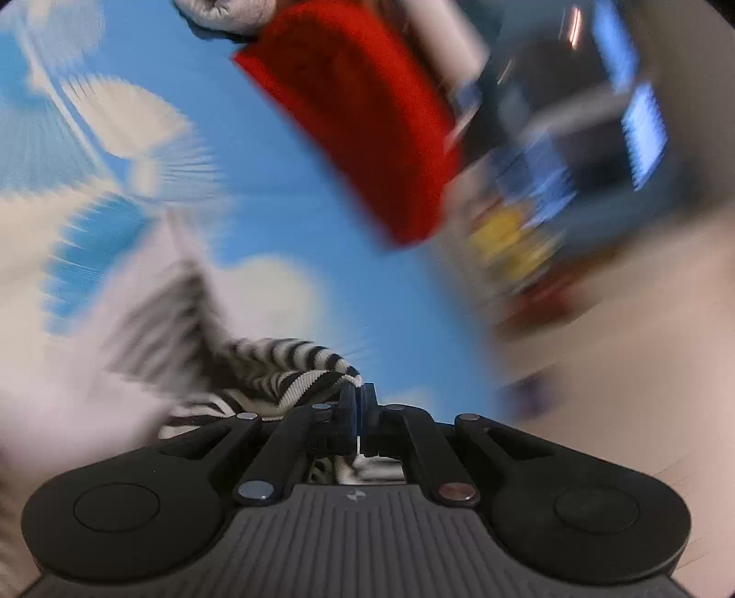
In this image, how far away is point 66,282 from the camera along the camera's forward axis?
6.37 inches

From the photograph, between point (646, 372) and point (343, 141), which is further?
point (646, 372)

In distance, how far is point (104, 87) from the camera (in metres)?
0.205

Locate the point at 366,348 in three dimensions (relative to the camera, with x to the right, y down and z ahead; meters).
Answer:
(0.007, 0.062, 0.501)

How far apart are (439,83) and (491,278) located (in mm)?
929

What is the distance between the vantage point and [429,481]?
62mm

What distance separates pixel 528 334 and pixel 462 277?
46.3 centimetres

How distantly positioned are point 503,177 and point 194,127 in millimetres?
1968

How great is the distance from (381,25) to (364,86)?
0.393 ft

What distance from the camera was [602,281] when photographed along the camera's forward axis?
1.459 metres

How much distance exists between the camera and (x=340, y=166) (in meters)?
0.626

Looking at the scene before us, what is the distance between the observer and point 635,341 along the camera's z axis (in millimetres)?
1320

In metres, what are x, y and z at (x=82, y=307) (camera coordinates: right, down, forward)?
(-0.180, 0.001, 0.169)

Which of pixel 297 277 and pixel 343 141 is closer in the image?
pixel 297 277

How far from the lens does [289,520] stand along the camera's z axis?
5.1 centimetres

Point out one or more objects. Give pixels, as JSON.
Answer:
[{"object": "striped garment", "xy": [276, 373]}]

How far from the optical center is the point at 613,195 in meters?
1.651

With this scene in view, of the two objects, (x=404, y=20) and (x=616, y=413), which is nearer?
(x=404, y=20)
